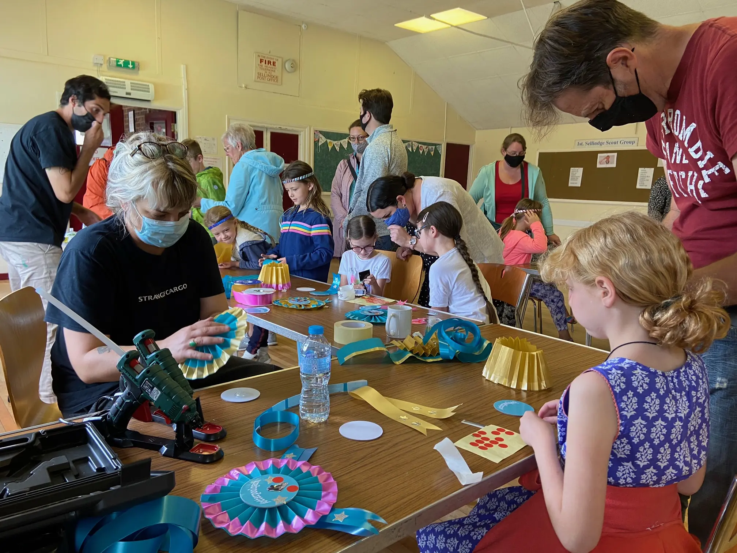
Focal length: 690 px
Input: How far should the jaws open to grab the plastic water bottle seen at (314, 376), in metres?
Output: Something like 0.064 m.
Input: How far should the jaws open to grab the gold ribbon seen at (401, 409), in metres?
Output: Something like 0.045 m.
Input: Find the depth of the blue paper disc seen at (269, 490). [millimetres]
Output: It's 1092 mm away.
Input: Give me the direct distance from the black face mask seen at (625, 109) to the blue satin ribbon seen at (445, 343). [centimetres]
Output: About 70.2 cm apart.
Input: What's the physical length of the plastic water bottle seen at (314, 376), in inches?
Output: close to 8.1 in
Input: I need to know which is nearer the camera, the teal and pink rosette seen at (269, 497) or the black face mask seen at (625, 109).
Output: The teal and pink rosette is nearer the lens.
